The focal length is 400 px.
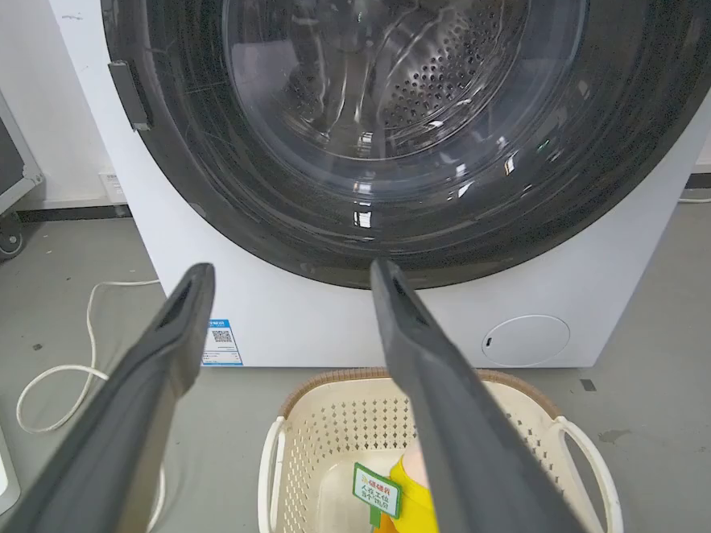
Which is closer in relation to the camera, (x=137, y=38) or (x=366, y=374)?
(x=137, y=38)

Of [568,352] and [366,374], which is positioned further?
[568,352]

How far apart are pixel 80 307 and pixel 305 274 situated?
0.65 metres

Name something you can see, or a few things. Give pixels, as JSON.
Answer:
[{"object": "clear glass window", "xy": [387, 67]}]

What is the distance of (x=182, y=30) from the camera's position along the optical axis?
0.31 meters

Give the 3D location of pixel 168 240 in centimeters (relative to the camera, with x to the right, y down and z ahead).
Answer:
(-23.1, -3.2, 46.2)

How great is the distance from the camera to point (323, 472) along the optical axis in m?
0.51

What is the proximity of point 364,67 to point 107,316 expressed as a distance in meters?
0.72

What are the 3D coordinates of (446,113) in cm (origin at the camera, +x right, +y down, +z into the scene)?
(9.2, -15.8, 41.4)

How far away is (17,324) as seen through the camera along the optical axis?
75.9 centimetres

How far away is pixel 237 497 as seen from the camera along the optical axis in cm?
50.0

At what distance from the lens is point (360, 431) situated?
512 mm

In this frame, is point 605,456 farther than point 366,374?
Yes

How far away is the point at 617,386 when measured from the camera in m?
0.63

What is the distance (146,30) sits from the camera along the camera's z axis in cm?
30.1

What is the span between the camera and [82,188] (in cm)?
103.3

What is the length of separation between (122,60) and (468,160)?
34.2cm

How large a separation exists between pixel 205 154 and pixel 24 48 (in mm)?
856
